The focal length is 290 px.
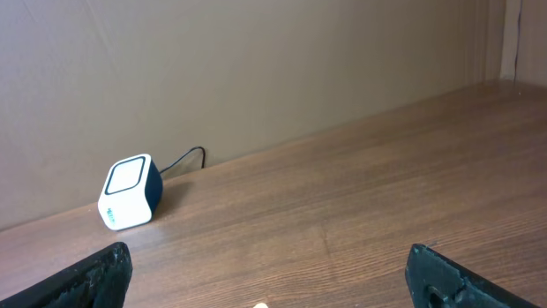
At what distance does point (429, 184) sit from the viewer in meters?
0.385

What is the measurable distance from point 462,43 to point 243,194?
540mm

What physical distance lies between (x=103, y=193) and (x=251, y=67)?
36.1cm

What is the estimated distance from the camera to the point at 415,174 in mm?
412

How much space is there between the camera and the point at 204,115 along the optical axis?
0.602m

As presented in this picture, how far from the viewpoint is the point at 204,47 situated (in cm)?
54.3

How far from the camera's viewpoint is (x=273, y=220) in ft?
1.352

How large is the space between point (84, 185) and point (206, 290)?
1.593 feet

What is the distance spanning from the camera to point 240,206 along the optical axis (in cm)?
46.6

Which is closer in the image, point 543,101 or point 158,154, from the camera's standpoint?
point 543,101

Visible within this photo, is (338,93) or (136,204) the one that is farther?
(338,93)

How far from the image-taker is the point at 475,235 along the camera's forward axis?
0.975 feet

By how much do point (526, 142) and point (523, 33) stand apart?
299mm

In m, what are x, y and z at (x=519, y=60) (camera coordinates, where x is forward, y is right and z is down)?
(0.584, 0.500, -0.190)

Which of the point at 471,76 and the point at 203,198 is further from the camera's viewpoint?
the point at 471,76

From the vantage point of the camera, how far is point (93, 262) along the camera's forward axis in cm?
7.5

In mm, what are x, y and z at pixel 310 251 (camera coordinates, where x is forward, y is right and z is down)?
(341, 43, 115)

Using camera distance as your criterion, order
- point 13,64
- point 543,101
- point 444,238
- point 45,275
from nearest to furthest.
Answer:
point 444,238 < point 45,275 < point 543,101 < point 13,64

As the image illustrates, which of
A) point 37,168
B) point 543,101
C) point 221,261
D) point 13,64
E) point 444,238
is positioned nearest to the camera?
point 444,238

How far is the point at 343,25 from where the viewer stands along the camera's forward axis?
1.806 ft

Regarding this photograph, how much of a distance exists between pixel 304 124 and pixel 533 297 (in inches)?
18.12

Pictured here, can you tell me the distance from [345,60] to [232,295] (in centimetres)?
47.6

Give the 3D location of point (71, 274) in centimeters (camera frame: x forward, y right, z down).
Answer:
(6.8, -4.9, 2.9)
